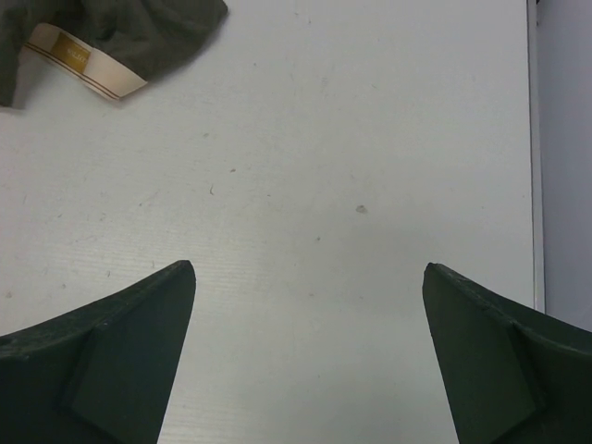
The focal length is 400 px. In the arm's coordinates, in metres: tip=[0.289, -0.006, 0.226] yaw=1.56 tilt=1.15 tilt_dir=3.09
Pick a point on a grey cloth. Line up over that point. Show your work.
Grey cloth: pixel (148, 32)
Going straight down, the gripper lands at: (286, 307)
Offset right in the picture ≈ -0.136 m
Offset up in the picture ≈ 0.247 m
Picture right, in the arm's axes = (cos(yaw), sin(yaw)) = (cos(1.56), sin(1.56)) = (0.011, 1.000)
Picture up, in the arm's axes = (-sin(yaw), cos(yaw)) = (-1.000, 0.011)
Move = offset right × picture right + offset up × picture up = -0.136 × (0.011, 1.000) + 0.247 × (-1.000, 0.011) = (-0.248, -0.133) m
Goal = tip + move = (0.289, -0.006) + (-0.248, -0.133) = (0.041, -0.139) m
Length of the move = √((-0.248)² + (-0.133)²) = 0.281 m
Lined up before moving (within 0.02 m)? 0.281 ≥ 0.02, so no
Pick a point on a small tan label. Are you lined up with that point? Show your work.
Small tan label: pixel (69, 53)
Going straight down, the gripper lands at: (286, 307)
Offset right in the picture ≈ -0.221 m
Offset up in the picture ≈ 0.245 m
Picture right, in the arm's axes = (cos(yaw), sin(yaw)) = (cos(1.56), sin(1.56)) = (0.011, 1.000)
Picture up, in the arm's axes = (-sin(yaw), cos(yaw)) = (-1.000, 0.011)
Move = offset right × picture right + offset up × picture up = -0.221 × (0.011, 1.000) + 0.245 × (-1.000, 0.011) = (-0.247, -0.218) m
Goal = tip + move = (0.289, -0.006) + (-0.247, -0.218) = (0.042, -0.224) m
Length of the move = √((-0.247)² + (-0.218)²) = 0.329 m
Lined up (within 0.02 m)? 0.329 ≥ 0.02, so no
